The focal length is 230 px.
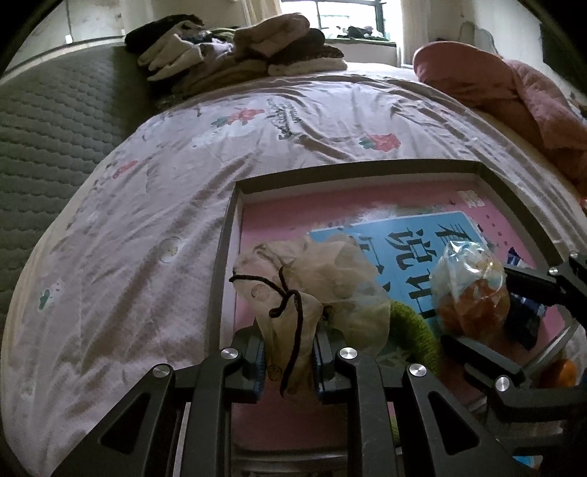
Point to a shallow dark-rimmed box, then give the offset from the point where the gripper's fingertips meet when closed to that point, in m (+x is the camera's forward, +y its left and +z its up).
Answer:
(352,170), offset (0.080, -0.063, 0.116)

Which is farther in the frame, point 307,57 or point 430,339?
point 307,57

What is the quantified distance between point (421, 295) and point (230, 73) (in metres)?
1.15

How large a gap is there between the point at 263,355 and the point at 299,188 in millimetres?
171

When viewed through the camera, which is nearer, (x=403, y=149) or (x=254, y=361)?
(x=254, y=361)

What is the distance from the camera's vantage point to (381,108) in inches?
14.46

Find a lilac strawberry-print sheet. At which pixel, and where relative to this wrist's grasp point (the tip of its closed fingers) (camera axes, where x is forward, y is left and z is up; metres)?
(183, 191), offset (0.128, 0.134, 0.111)

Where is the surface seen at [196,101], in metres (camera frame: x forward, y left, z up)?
(0.594, 0.314, 0.505)

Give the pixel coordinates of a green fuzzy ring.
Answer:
(415, 330)

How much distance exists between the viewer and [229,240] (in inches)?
6.84

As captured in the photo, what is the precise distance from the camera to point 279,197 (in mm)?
220

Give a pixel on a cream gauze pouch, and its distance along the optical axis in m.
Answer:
(312, 272), 0.101 m

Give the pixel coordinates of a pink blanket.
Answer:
(514, 95)

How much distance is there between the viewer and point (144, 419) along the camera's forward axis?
4.0cm

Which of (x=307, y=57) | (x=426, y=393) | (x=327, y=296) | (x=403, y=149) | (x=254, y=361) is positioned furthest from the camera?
(x=307, y=57)

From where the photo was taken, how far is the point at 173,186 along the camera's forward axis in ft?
0.89

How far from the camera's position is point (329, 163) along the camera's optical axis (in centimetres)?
26.4

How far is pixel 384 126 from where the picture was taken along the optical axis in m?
0.32

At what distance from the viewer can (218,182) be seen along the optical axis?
256 mm

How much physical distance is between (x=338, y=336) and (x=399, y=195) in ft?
0.57

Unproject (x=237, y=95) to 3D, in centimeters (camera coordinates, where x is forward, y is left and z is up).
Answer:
(53.3, 15.3, 45.3)

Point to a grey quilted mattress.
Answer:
(55,121)

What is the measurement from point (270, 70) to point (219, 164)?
2.885 feet
